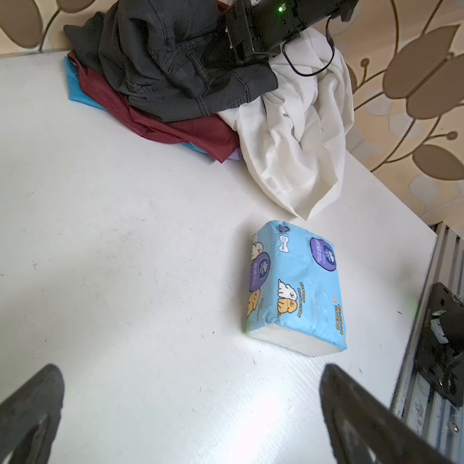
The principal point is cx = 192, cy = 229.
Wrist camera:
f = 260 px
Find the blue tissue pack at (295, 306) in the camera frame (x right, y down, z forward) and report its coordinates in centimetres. 10.9, 7.7, 27.6
